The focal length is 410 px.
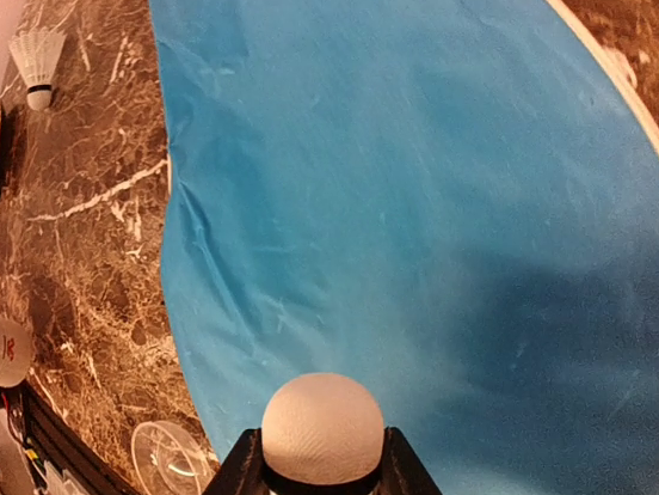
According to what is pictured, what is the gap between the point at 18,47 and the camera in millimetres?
285

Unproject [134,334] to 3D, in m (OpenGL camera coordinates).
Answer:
(-0.124, -0.055, -0.236)

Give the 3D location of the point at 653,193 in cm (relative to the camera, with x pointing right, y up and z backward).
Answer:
(9.0, 1.4, -8.8)

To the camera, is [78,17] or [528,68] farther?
[78,17]

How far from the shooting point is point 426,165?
0.132 metres

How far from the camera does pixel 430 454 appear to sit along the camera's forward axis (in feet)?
0.424

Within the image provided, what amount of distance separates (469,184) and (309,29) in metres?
0.094

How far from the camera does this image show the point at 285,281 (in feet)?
0.533

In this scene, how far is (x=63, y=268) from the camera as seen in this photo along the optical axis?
293mm

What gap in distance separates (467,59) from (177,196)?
143 millimetres

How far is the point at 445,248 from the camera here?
129 mm

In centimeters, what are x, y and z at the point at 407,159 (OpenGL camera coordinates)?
(2.7, 3.0, -13.6)

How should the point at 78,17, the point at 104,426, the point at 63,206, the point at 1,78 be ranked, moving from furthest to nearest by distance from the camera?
the point at 1,78, the point at 78,17, the point at 63,206, the point at 104,426

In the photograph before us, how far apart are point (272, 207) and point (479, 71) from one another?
95mm

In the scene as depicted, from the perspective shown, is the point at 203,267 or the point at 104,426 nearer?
the point at 203,267

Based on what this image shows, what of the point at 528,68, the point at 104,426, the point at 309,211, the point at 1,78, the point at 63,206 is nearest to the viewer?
the point at 528,68

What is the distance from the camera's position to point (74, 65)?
30.6 cm

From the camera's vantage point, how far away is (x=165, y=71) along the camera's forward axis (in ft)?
0.624

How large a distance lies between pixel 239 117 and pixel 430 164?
90 mm

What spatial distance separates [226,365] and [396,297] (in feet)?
0.282

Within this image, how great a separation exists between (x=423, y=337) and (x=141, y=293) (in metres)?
0.176

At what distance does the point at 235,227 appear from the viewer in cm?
17.4

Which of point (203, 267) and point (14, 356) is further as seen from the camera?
point (14, 356)
